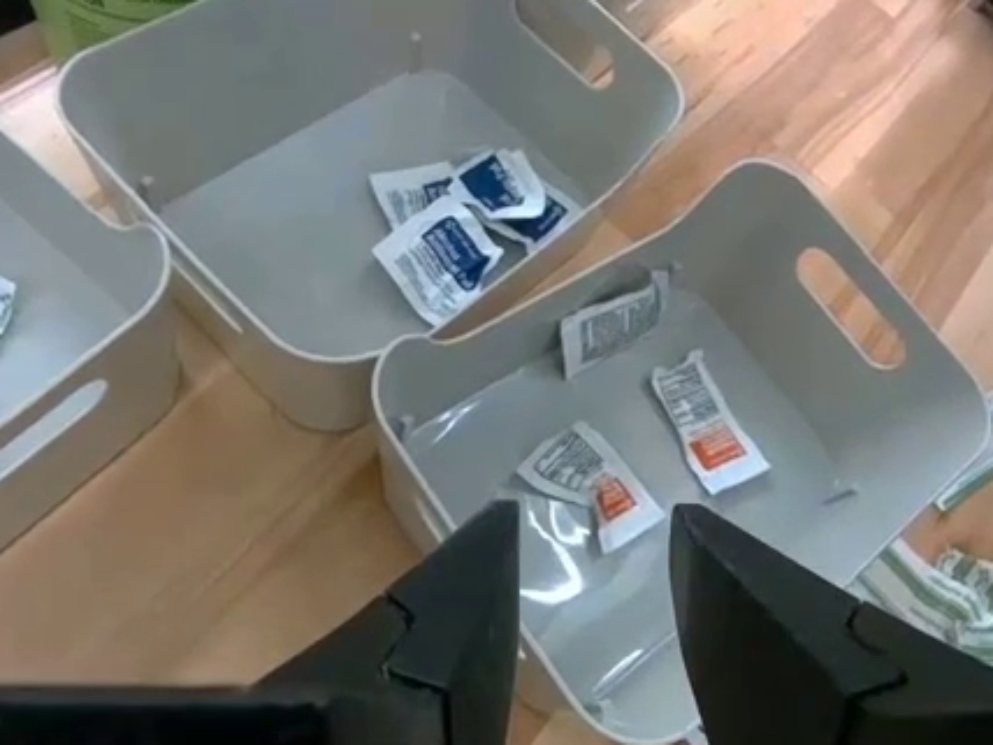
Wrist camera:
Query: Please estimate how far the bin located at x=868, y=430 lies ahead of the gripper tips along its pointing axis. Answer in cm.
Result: 19.8cm more.
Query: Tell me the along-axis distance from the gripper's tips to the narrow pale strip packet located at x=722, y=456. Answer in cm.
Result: About 20.1cm along the axis.
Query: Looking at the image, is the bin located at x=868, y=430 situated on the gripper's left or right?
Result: The answer is right.
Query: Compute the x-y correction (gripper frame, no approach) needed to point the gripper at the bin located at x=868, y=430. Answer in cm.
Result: Move 13.4cm right and 5.9cm down.
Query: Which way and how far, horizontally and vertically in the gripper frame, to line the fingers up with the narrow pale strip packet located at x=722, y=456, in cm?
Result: It's 7.4cm right and 7.2cm down.
